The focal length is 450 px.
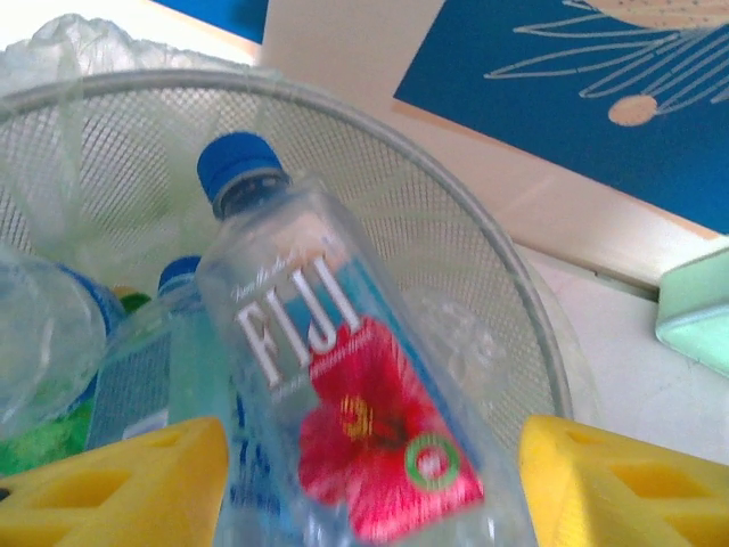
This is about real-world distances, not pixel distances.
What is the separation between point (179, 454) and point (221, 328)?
0.06 m

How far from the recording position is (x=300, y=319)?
123mm

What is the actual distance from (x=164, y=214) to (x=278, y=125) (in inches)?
3.72

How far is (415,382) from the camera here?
11.4 cm

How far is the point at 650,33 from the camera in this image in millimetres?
319

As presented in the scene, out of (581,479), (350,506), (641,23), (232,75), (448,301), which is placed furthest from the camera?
(641,23)

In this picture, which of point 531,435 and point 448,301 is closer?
point 531,435

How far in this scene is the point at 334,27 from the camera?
1.185ft

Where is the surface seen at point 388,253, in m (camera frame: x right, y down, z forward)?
(0.012, -0.010, 0.234)

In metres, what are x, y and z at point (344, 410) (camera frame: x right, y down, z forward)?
(-0.005, 0.035, 0.115)

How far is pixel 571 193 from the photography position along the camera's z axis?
491 millimetres

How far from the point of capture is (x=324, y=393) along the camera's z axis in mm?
118

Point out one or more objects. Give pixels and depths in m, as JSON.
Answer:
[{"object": "Fiji bottle", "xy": [330, 377], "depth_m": 0.118}]

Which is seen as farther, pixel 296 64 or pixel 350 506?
pixel 296 64

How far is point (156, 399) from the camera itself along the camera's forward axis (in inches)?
5.28

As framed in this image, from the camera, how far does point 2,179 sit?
6.36 inches

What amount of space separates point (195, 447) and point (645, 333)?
653 millimetres

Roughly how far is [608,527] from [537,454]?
0.02 metres
